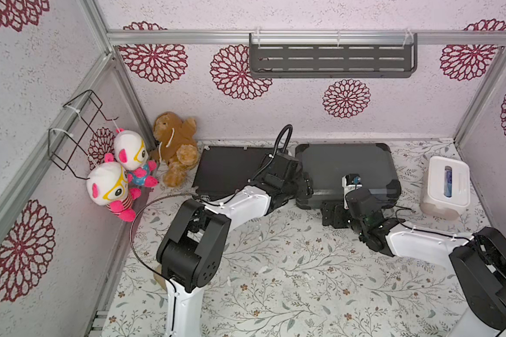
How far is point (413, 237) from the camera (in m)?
0.613
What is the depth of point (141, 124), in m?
1.176
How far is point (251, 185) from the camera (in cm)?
72.6
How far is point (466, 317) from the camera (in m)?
0.569
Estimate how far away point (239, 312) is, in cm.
84.2
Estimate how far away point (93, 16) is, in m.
0.877
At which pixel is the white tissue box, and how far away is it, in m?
(447, 192), 1.010 m
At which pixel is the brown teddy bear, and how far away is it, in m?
(175, 146), 1.120 m
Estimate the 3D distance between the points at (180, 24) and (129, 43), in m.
0.177
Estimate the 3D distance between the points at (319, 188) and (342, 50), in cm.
41.5
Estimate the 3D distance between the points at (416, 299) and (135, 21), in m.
1.104
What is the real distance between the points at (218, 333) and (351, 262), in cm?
40.5
